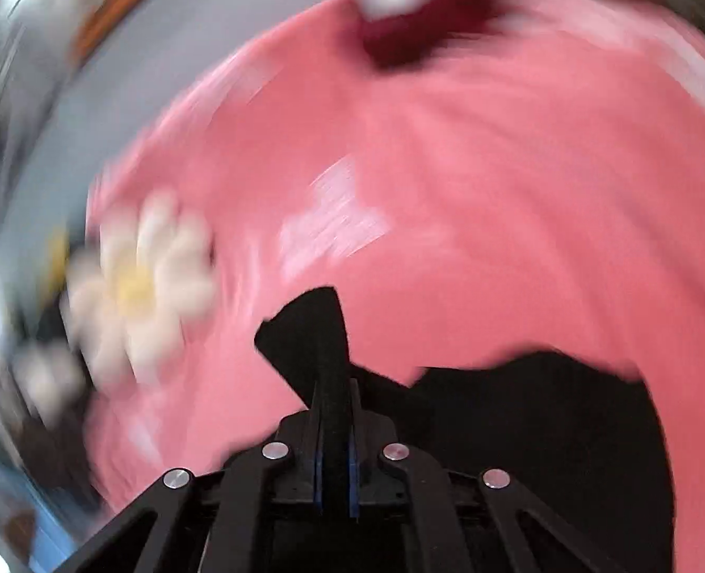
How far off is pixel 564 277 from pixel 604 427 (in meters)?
0.173

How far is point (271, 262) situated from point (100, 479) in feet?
2.210

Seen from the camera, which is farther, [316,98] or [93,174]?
[93,174]

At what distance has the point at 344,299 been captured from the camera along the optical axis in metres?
0.440

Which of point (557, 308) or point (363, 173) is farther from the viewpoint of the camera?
point (363, 173)

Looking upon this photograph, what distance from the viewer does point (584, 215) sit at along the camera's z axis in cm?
29.7

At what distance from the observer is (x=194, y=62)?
0.743 m

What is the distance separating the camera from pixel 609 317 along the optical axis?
0.723ft

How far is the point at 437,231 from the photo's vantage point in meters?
0.437

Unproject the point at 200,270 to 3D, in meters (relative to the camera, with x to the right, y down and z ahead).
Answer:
(-0.384, -0.044, 0.761)

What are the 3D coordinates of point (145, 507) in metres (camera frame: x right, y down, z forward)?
(-0.045, 0.048, 0.048)

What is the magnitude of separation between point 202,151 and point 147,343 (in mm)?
527

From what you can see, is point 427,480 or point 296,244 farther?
point 296,244

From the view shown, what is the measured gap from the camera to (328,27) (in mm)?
611

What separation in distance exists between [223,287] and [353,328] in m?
0.477

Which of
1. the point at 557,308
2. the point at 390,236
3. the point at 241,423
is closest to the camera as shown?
the point at 557,308

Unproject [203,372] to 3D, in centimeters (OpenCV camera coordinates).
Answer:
(-28.1, 16.1, 55.4)

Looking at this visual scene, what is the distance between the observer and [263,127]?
722 mm

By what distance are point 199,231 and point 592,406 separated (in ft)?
2.870

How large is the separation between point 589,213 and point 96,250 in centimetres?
122.4

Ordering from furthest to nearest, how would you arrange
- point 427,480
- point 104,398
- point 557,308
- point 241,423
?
point 104,398 → point 241,423 → point 557,308 → point 427,480

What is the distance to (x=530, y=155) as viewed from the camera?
0.366 meters

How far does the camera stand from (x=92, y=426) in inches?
21.40
